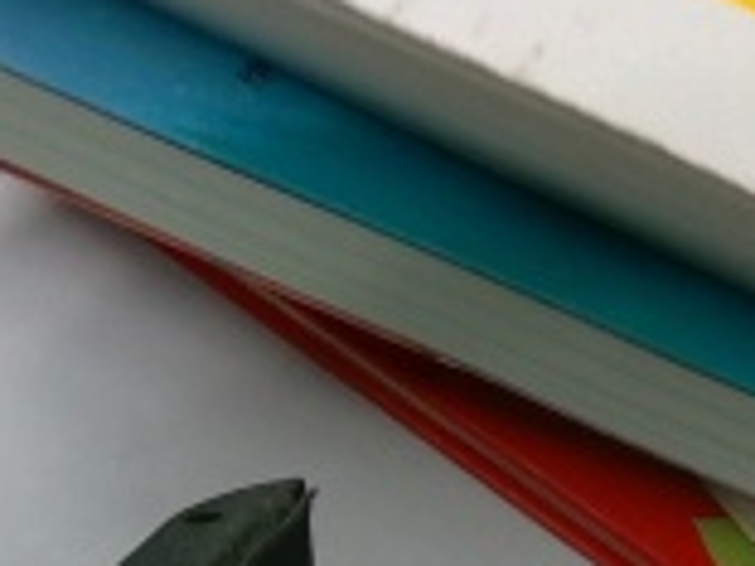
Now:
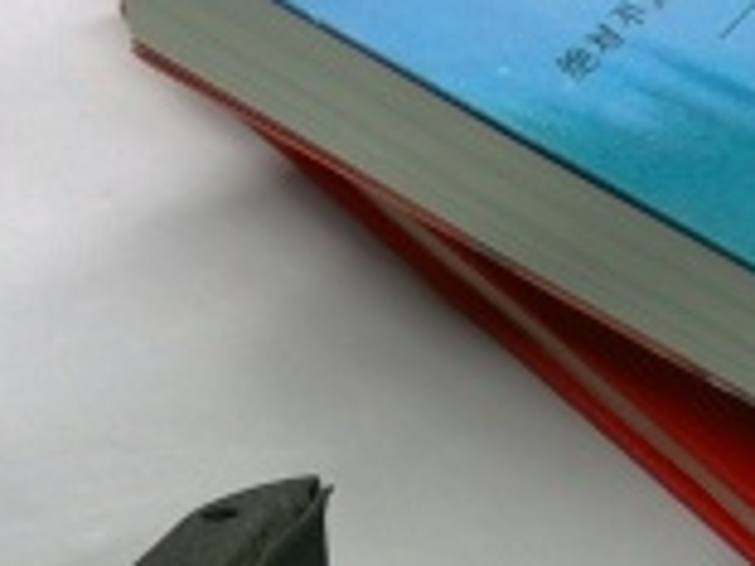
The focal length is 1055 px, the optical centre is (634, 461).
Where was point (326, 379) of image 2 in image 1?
[112, 399]
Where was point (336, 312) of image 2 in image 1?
[119, 330]
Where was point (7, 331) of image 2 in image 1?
out of view
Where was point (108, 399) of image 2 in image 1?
out of view
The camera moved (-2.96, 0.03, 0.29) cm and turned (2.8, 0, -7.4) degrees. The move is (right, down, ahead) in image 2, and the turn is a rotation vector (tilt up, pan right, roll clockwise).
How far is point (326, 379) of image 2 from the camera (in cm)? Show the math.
Match in image 1: (112, 399)
Lens distortion: small
Corrected for the turn = (112, 399) rotated by (-2.8, 0, 7.4) degrees = (123, 384)
Disparity in x = 123 - 326 = -203 px
Pixels from centre = 123 - 634 = -511 px
Depth = (focal length × move right - pixels from centre × move ahead) / disparity = (1055 × (-2.96) - (-511) × 0.29) / (-203) = (-3122.8 - (-148.19)) / (-203) = -2974.61 / (-203) = 14.7 cm
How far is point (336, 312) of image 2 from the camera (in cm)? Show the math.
Match in image 1: (119, 330)
Lens distortion: small
Corrected for the turn = (119, 330) rotated by (-2.8, 0, 7.4) degrees = (140, 317)
Disparity in x = 140 - 336 = -196 px
Pixels from centre = 140 - 634 = -494 px
Depth = (focal length × move right - pixels from centre × move ahead) / disparity = (1055 × (-2.96) - (-494) × 0.29) / (-196) = (-3122.8 - (-143.26)) / (-196) = -2979.54 / (-196) = 15.2 cm
